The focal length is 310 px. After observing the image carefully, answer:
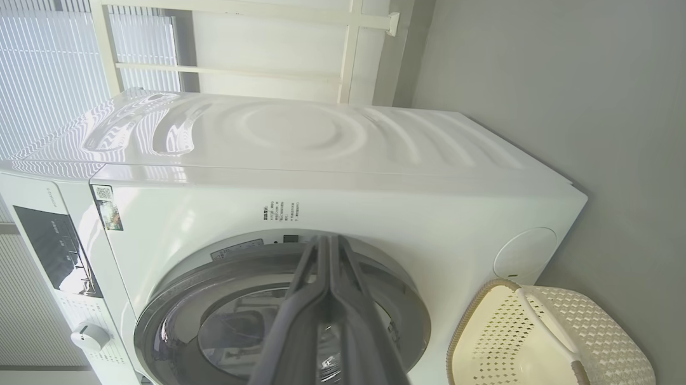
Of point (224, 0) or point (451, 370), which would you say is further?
point (224, 0)

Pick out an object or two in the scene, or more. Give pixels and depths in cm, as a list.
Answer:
- white railing [353, 23]: 116.3 cm

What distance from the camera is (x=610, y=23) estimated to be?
493 mm

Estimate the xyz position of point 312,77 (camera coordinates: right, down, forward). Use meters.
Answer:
(-0.126, -0.458, 1.271)

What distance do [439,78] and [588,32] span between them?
484mm

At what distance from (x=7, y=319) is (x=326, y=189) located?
2525 mm

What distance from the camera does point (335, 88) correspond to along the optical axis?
4.296 feet

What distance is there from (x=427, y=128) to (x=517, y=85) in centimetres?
19.6

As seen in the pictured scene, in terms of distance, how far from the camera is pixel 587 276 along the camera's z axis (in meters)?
0.498

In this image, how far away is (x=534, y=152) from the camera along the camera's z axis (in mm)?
623

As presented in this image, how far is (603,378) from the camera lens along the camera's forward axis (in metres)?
0.352

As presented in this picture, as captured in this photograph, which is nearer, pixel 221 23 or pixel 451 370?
pixel 451 370

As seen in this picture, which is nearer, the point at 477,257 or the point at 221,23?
the point at 477,257

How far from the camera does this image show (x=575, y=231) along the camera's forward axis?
0.526 metres

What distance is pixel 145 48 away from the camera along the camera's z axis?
115.5 cm

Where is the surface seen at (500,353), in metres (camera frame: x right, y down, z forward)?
(0.310, 0.318, 0.607)

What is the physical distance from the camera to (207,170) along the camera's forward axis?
1.305ft

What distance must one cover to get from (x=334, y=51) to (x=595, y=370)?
1.208 m
